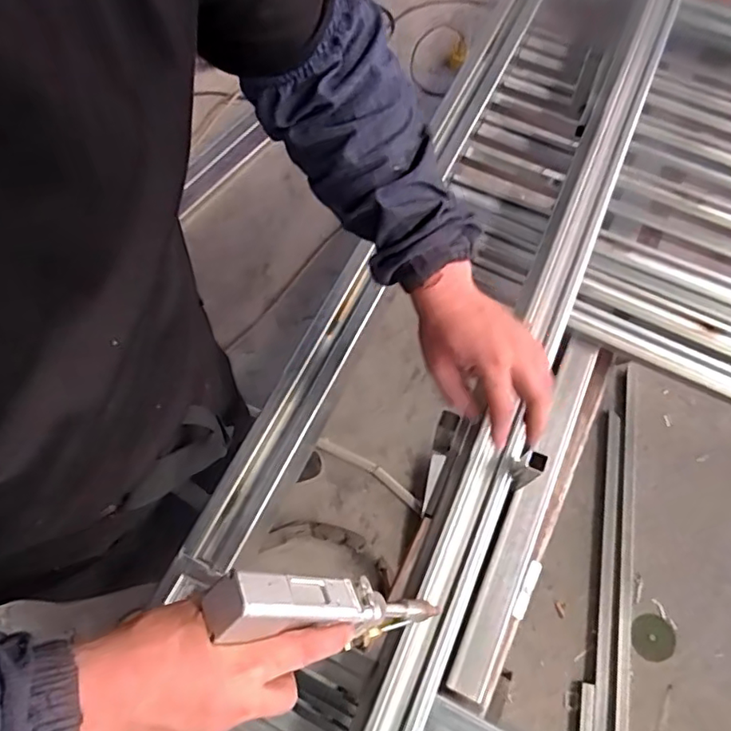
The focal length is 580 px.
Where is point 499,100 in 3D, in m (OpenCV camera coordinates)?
(0.203, -0.402, 0.880)

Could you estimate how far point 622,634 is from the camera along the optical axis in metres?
1.239

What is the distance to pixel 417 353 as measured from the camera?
1.470 m

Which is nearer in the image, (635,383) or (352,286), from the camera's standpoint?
(352,286)

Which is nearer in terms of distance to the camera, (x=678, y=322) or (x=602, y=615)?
(x=678, y=322)

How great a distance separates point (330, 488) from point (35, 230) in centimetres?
118.0

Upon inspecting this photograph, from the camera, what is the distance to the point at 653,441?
140.2 centimetres

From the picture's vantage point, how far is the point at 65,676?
1.056ft

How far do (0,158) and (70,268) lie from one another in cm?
6.7

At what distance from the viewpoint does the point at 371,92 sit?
460 millimetres

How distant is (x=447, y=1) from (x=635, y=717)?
209.9 centimetres

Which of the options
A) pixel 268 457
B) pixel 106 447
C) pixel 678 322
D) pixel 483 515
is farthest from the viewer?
pixel 678 322

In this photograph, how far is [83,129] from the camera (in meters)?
0.249

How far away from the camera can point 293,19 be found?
395mm

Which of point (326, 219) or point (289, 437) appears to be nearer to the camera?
point (289, 437)

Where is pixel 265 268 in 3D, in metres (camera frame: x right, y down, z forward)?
(-0.268, -0.259, 1.552)

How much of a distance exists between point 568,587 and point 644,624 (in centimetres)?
16.5

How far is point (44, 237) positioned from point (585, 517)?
132.1cm

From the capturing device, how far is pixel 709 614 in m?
1.261

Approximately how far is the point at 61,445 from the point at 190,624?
146 mm

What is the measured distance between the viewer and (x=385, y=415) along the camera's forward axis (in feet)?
4.841

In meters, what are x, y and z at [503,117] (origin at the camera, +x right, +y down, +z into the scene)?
(0.208, -0.372, 0.873)

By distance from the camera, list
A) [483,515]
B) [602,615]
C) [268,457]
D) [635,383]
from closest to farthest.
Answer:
[483,515] → [268,457] → [602,615] → [635,383]
